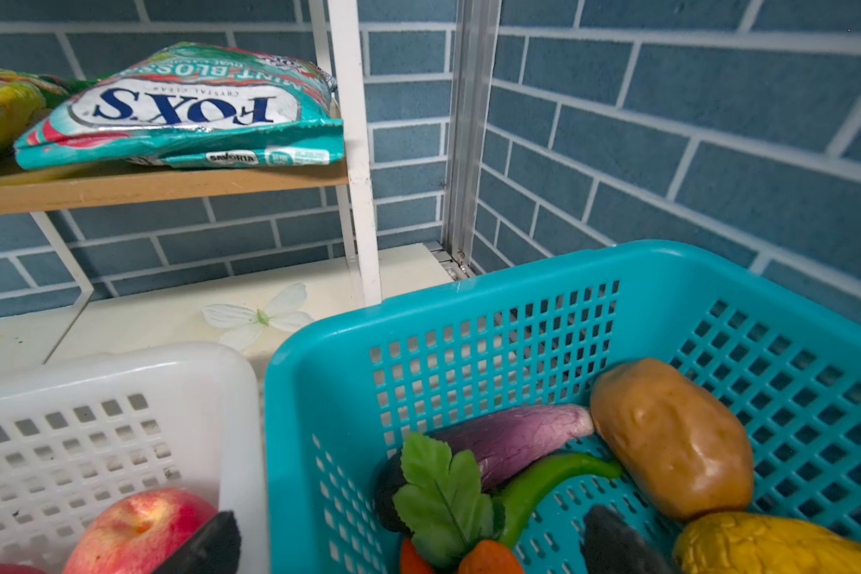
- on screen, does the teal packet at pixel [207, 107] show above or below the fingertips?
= above
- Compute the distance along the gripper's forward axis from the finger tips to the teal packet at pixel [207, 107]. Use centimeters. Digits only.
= 13.3
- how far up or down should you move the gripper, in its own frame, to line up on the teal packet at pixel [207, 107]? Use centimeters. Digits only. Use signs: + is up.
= 9.9
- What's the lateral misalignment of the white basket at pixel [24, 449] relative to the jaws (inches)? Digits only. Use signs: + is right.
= -6.1
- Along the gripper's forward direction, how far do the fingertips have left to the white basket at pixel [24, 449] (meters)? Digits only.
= 0.047
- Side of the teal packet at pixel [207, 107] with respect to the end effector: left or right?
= left
